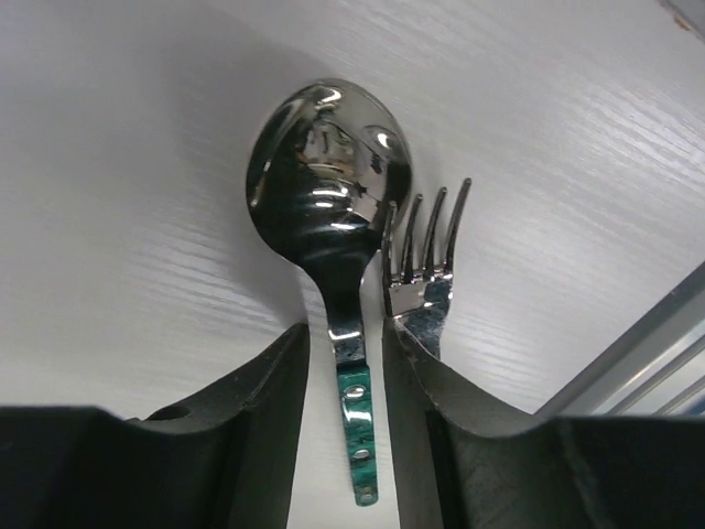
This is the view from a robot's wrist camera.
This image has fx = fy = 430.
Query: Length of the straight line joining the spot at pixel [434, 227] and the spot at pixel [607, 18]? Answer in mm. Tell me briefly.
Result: 65mm
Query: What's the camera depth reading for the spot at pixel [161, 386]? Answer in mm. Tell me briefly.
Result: That's 152mm.
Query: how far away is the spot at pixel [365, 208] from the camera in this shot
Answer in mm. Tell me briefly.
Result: It's roughly 107mm from the lens.
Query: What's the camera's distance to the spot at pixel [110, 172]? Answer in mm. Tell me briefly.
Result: 105mm or so.
